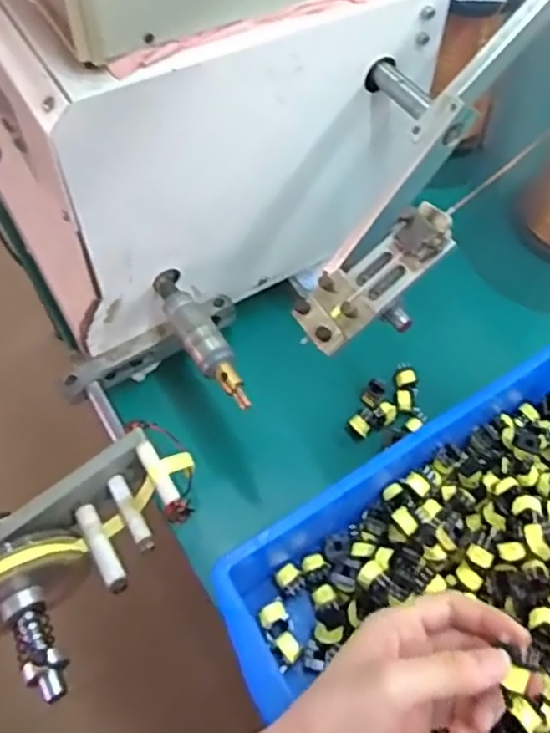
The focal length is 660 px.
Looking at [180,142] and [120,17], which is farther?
[180,142]

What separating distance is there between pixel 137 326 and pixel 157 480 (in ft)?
0.464

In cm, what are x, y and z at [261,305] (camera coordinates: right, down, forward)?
(-1.2, -6.2, 65.0)

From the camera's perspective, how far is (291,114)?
479mm

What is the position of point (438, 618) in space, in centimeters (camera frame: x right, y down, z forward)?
(8.8, 13.2, 36.8)

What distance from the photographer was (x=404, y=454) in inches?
20.11

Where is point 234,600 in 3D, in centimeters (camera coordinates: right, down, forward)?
(-2.4, 14.8, 45.9)

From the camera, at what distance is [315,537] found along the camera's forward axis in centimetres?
52.8

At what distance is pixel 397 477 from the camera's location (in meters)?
0.524

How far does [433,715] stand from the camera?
374 millimetres

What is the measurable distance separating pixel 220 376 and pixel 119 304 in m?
0.113

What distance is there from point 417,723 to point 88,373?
14.22 inches

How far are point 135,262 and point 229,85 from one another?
16.0 cm

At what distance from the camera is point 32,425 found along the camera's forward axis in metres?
1.829

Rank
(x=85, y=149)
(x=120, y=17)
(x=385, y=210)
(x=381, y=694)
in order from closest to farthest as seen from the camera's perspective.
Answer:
(x=381, y=694) < (x=120, y=17) < (x=85, y=149) < (x=385, y=210)

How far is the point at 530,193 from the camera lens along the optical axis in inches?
27.04

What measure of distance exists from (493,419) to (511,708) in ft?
0.707

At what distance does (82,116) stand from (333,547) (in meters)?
0.356

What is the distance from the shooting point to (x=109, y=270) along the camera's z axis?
0.509m

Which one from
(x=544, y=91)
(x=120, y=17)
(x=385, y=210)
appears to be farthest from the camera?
(x=544, y=91)

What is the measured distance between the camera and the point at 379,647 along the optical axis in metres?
0.352

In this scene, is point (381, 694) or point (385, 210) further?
point (385, 210)
